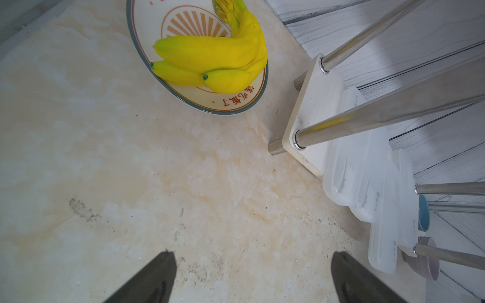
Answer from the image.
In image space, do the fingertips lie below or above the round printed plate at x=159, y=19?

below

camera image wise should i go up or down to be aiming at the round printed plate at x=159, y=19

up

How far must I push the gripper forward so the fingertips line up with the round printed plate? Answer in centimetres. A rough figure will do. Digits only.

21

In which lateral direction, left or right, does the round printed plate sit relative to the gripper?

left

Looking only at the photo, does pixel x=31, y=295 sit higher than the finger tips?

no

